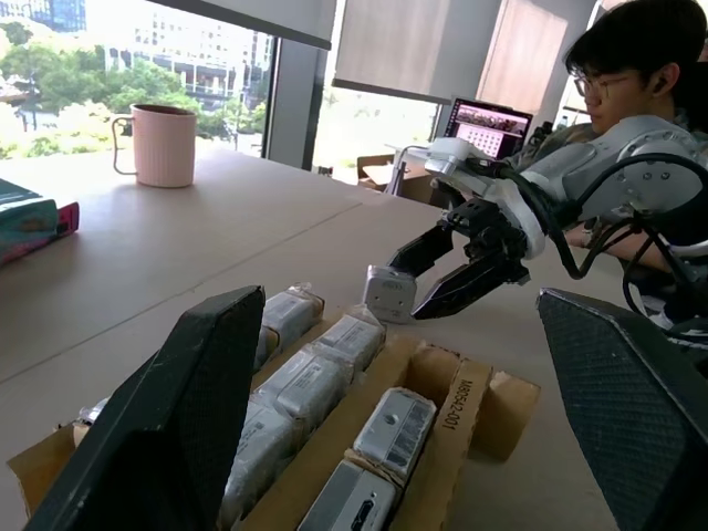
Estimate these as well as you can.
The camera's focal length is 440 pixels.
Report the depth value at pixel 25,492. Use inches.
5.6 in, roughly.
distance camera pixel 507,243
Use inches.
Around 11.9 in.
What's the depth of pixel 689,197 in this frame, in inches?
About 11.7 in from the camera.
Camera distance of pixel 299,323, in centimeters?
Somewhere near 25.5 cm.
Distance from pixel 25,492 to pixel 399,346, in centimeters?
Looks like 17.8 cm.
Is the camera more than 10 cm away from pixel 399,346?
Yep
